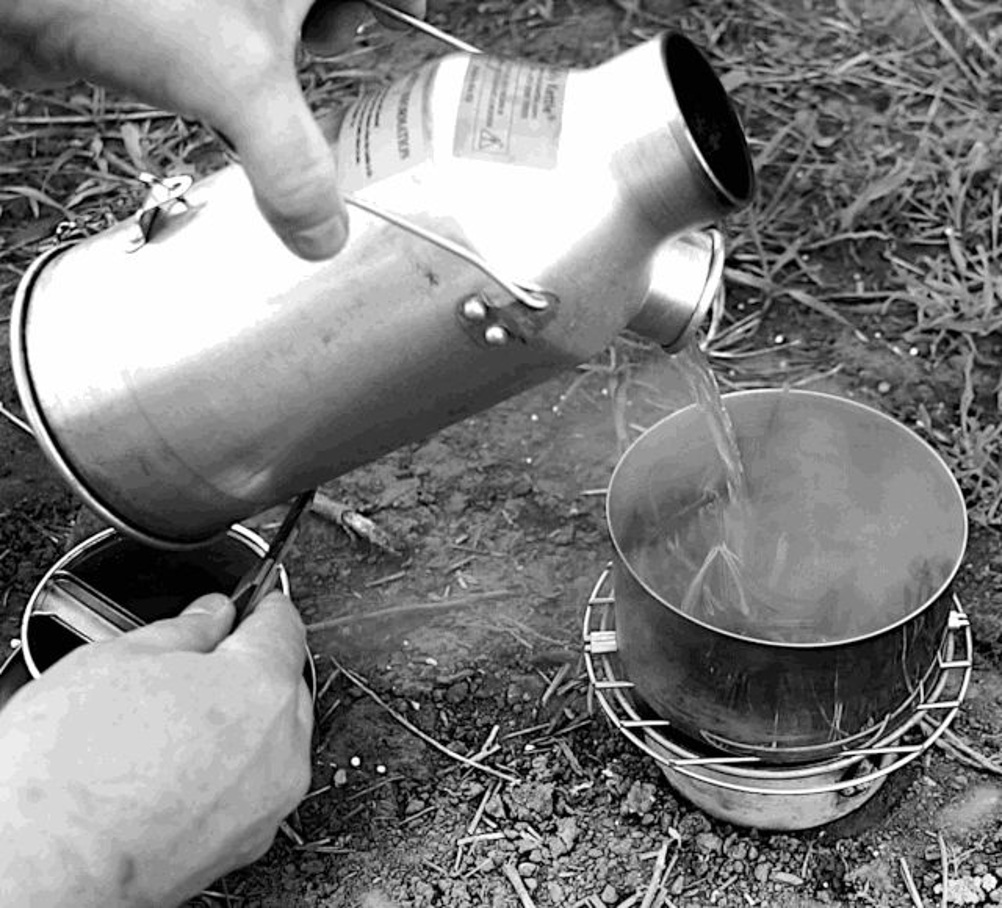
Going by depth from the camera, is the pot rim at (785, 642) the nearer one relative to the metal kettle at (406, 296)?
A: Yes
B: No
B
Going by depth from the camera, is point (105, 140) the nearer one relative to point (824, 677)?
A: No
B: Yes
A
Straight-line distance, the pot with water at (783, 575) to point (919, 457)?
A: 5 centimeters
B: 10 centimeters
B
